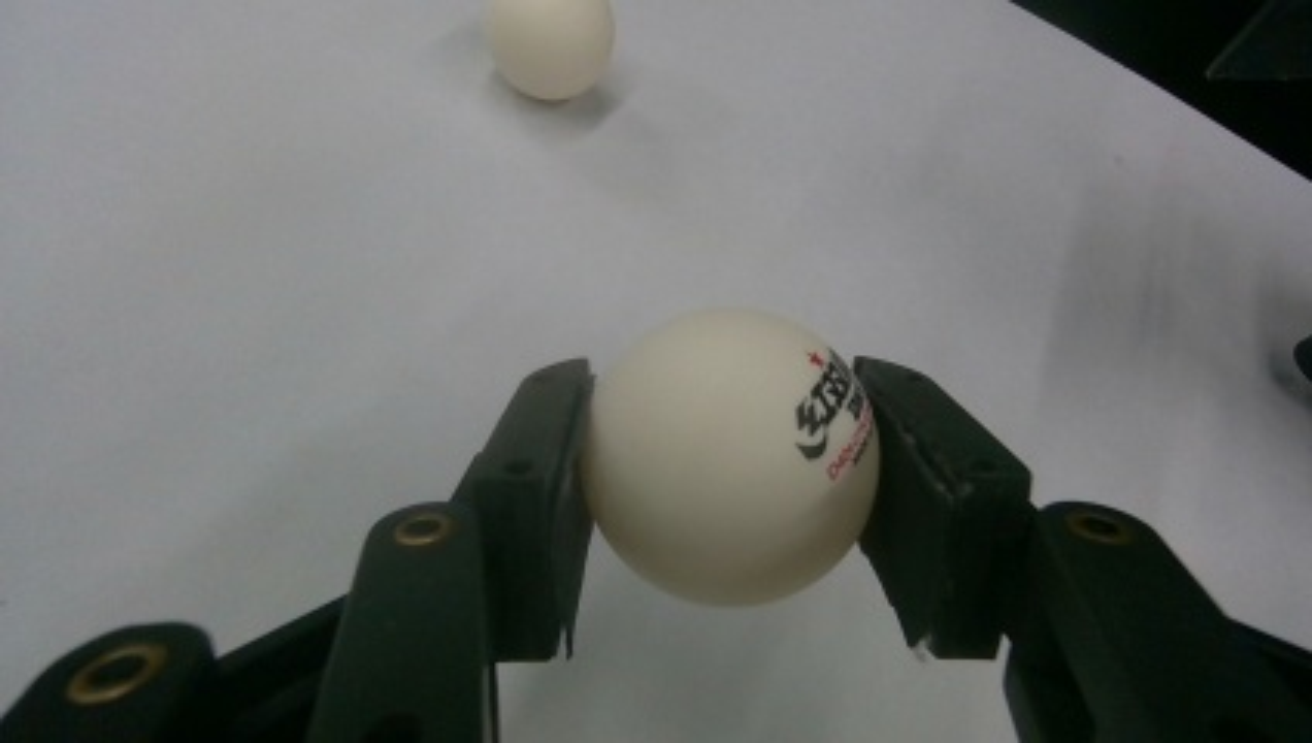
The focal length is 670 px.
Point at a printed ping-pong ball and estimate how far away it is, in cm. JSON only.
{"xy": [731, 447], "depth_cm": 6.2}
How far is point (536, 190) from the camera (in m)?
0.198
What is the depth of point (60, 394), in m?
0.136
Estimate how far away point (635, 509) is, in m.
0.070
